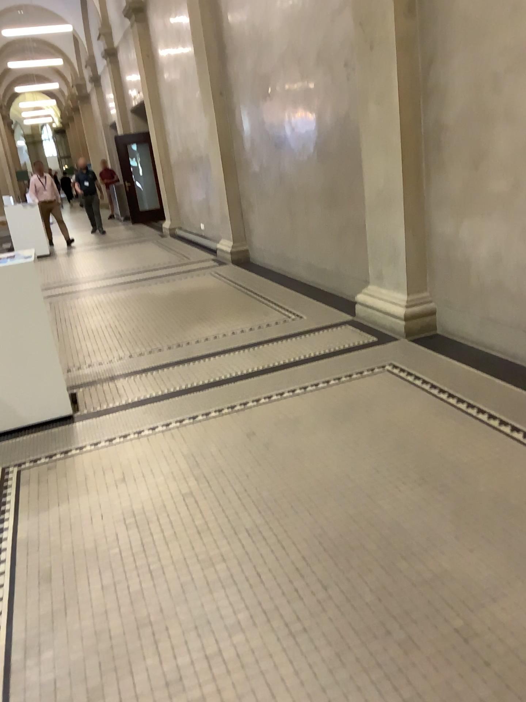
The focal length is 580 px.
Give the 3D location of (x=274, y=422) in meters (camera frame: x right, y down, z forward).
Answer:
(0.06, 0.41, 3.26)

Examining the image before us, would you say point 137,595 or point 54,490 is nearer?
point 137,595

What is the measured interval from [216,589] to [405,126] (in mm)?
3185

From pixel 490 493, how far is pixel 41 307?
261 cm

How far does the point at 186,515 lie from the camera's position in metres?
2.50

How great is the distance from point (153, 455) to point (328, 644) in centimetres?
156

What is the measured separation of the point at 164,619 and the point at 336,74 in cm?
407

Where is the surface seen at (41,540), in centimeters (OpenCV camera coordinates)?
(-94, 80, 246)

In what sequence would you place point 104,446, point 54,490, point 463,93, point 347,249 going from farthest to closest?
point 347,249
point 463,93
point 104,446
point 54,490

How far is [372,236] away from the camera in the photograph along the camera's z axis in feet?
14.7

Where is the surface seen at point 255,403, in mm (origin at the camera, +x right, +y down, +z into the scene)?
(-56, 330, 3562)

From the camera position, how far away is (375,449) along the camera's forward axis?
2822mm

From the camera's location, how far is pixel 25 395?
3.50 metres

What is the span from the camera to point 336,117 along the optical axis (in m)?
4.64

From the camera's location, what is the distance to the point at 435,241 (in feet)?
13.5

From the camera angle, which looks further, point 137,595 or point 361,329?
point 361,329

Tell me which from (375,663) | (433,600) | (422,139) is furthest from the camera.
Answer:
(422,139)

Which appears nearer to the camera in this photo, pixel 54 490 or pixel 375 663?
pixel 375 663

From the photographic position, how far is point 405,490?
2.46 meters

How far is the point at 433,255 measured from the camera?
4191 millimetres

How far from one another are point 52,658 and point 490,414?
2277mm

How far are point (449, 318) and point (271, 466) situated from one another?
6.62 feet

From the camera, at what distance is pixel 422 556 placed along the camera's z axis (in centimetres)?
208
